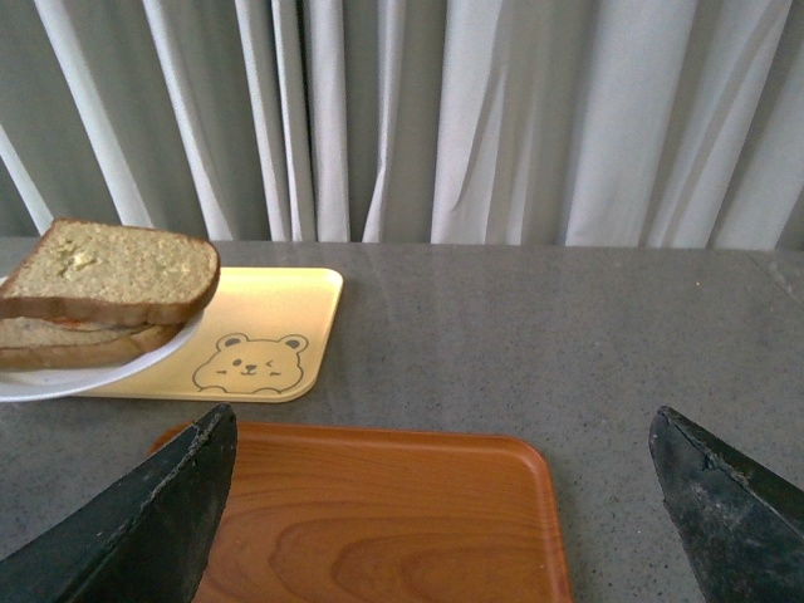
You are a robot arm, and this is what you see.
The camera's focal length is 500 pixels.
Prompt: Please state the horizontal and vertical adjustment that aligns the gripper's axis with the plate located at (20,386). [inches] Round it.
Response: left: 11 and down: 6

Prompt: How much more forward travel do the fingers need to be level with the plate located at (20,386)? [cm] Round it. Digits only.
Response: 21

